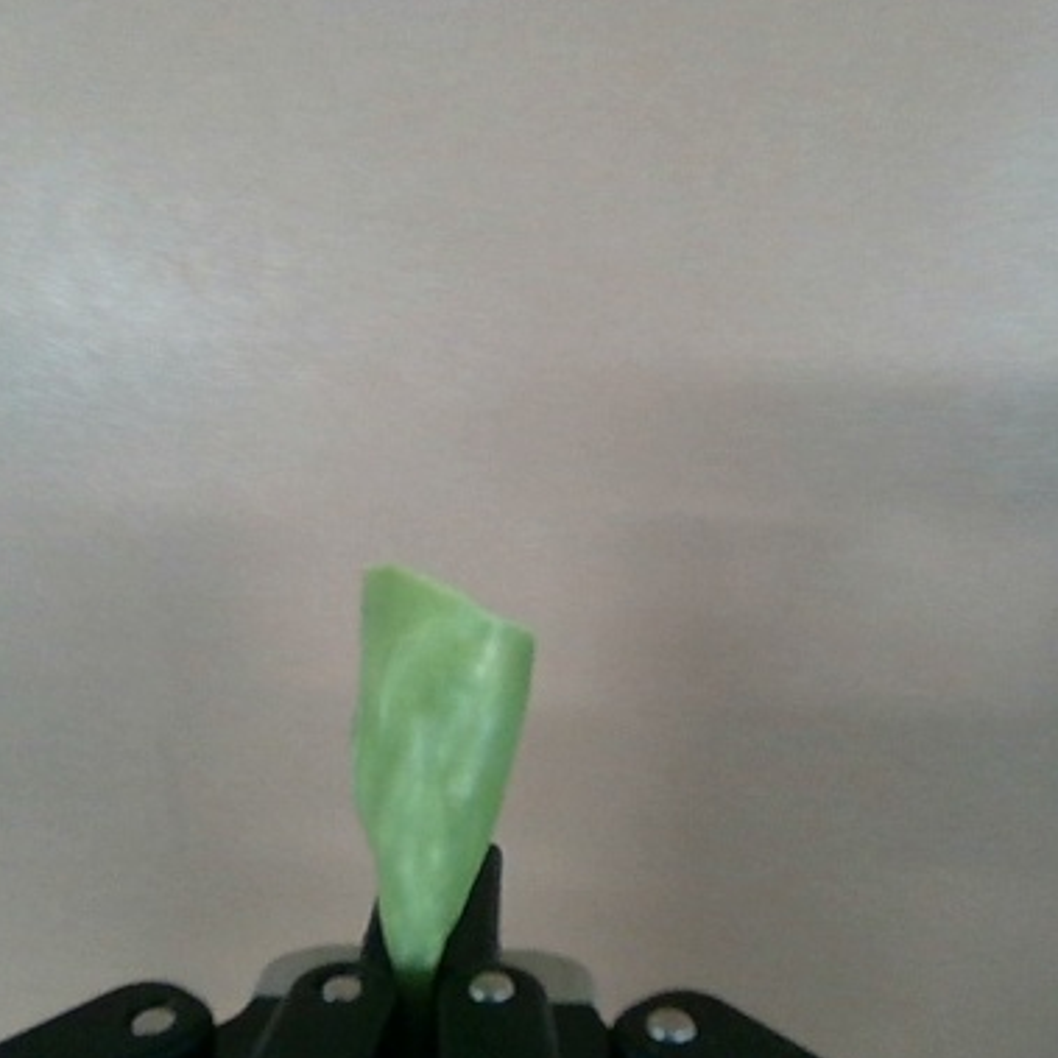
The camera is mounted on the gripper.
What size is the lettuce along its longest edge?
It measures roughly 4.6 centimetres.
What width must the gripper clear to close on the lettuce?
1.8 centimetres
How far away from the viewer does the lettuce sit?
Somewhere near 12.8 centimetres.
